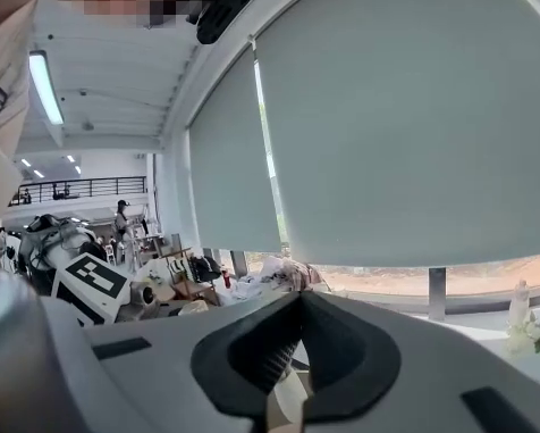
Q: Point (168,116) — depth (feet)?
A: Estimated at 7.9 feet.
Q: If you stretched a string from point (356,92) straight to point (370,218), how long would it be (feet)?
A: That's roughly 2.0 feet.
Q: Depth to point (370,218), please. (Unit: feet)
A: About 2.3 feet.
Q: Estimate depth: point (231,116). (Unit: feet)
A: Around 4.8 feet.
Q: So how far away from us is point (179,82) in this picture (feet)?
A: Maybe 6.1 feet.
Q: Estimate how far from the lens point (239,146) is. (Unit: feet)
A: Approximately 4.6 feet.
